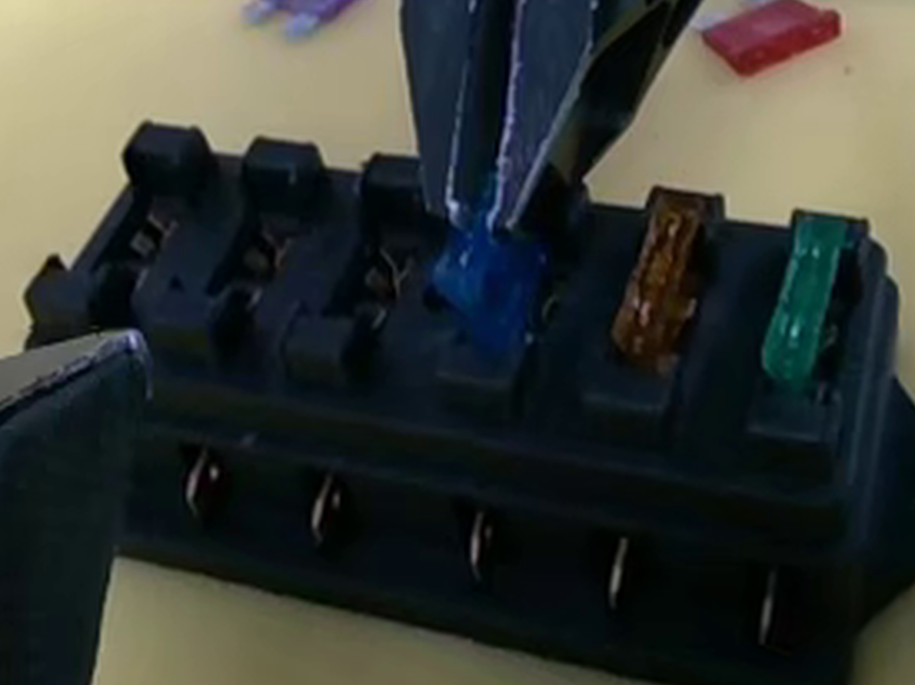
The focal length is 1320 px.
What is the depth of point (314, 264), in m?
0.15
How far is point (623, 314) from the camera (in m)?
0.13
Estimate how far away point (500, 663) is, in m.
0.15
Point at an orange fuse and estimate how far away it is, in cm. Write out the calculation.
Position in the image: (663, 274)
Edge pixels: (638, 365), (692, 194)
Size in pixels = √((692 − 638)² + (365 − 194)²) = 179 px
Physical size ≈ 1.9 cm
Distance from the camera = focal length × physical size / size in pixels = 1320 × 1.9 / 179 = 14.0 cm
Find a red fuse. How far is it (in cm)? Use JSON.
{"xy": [770, 31], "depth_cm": 21.9}
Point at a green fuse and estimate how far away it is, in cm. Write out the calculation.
Position in the image: (813, 294)
Edge pixels: (783, 391), (827, 217)
Size in pixels = √((827 − 783)² + (391 − 217)²) = 179 px
Physical size ≈ 1.8 cm
Distance from the camera = focal length × physical size / size in pixels = 1320 × 1.8 / 179 = 13.3 cm
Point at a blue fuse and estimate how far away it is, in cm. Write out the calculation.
Position in the image: (480, 287)
Edge pixels: (464, 338), (510, 234)
Size in pixels = √((510 − 464)² + (338 − 234)²) = 114 px
Physical size ≈ 1.2 cm
Distance from the camera = focal length × physical size / size in pixels = 1320 × 1.2 / 114 = 13.9 cm
